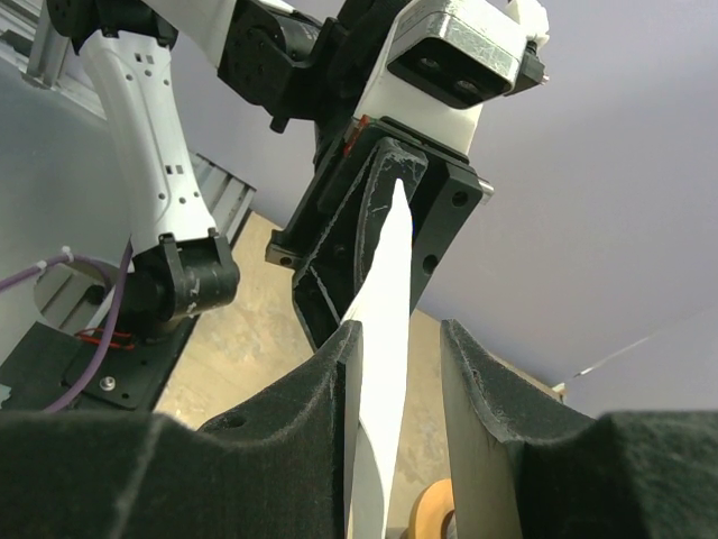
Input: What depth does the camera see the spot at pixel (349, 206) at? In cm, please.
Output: The camera is 22.4 centimeters from the spot at pixel (349, 206).
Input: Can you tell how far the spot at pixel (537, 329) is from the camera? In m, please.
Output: Approximately 0.900 meters.
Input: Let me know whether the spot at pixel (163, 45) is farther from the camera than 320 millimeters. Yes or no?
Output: yes
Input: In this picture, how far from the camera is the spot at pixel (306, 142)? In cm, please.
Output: The camera is 71.8 centimeters from the spot at pixel (306, 142).
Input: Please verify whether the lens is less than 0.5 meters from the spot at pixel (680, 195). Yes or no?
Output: no
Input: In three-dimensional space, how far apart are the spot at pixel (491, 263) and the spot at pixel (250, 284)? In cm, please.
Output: Around 39.5 centimeters.
